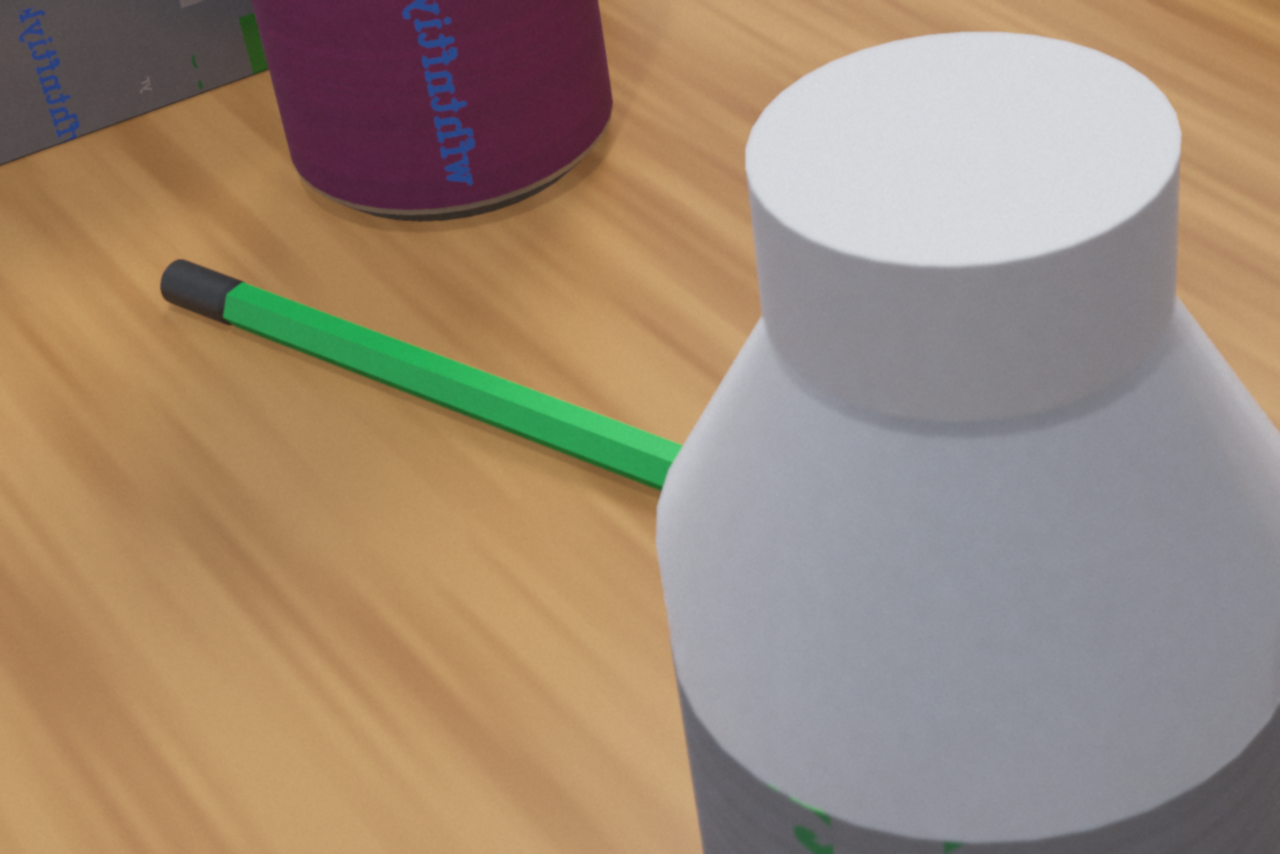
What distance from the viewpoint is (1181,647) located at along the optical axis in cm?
16.5

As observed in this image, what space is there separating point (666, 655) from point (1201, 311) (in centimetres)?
9.5

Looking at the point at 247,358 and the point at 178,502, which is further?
the point at 247,358

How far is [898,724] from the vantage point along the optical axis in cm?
16.5

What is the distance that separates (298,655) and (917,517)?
0.144 m

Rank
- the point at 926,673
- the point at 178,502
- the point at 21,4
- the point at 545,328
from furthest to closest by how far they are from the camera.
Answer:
the point at 21,4, the point at 545,328, the point at 178,502, the point at 926,673

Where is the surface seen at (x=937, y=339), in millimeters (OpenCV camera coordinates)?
(20, -6, 155)

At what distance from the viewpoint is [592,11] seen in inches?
14.15

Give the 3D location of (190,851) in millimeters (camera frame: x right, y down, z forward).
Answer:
(-52, 49, 267)

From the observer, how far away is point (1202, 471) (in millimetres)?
166

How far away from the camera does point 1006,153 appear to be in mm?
160

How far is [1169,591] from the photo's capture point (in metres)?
0.164

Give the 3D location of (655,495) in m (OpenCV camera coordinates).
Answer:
(0.002, 0.009, 0.306)

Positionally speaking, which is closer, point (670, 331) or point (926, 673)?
point (926, 673)

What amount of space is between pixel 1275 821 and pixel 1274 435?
1.27 inches

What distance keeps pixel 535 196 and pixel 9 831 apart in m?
0.138

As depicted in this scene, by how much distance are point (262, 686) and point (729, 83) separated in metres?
0.146

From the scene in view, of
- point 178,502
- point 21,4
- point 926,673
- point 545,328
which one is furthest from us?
point 21,4

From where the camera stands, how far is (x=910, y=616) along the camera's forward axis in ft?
0.535

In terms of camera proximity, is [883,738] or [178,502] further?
[178,502]

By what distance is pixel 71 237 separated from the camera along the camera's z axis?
1.224ft

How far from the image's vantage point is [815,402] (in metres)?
0.165

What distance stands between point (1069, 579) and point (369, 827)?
12.6 cm
